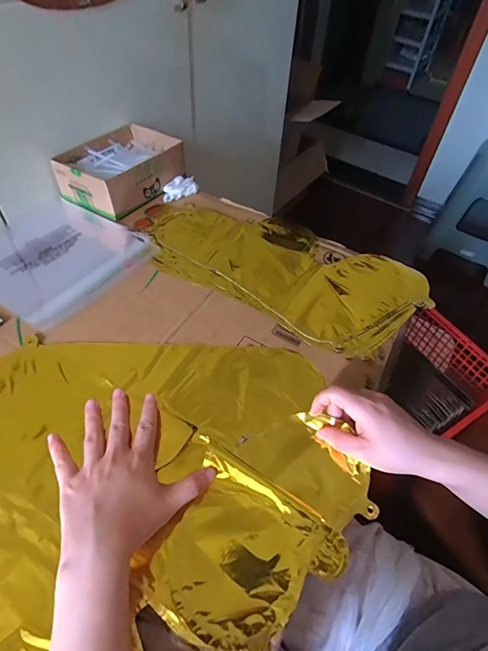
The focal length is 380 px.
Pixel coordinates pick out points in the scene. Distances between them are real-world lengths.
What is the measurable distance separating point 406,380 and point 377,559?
0.332m

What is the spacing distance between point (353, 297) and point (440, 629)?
372mm

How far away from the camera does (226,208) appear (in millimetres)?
664

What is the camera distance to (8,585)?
0.325m

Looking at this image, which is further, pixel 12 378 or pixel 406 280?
pixel 406 280

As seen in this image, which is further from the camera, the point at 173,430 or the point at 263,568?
the point at 173,430

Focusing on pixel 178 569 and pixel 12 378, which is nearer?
pixel 178 569

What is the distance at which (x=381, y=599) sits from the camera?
18.26 inches

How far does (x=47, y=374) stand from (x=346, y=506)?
34.2 centimetres

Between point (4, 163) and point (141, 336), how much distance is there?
1.295 ft

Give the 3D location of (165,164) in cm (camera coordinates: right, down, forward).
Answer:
(-13.5, -28.0, 64.9)

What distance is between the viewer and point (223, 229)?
0.615 metres

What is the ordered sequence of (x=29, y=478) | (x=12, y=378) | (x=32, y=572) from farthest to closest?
(x=12, y=378) → (x=29, y=478) → (x=32, y=572)

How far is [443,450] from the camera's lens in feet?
1.137

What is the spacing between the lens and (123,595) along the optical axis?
288mm

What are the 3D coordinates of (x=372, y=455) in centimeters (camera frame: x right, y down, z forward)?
(12.0, 12.0, 35.9)

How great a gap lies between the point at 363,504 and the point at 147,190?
56.0 cm

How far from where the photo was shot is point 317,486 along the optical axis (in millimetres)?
381

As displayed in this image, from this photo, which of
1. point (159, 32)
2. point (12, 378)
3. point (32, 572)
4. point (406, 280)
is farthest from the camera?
point (159, 32)

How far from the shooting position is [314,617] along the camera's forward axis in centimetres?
47.8

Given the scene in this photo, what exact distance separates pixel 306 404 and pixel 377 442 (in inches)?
3.50

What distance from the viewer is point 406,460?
13.75 inches

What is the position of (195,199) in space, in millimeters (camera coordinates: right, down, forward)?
(-85, -226, 672)
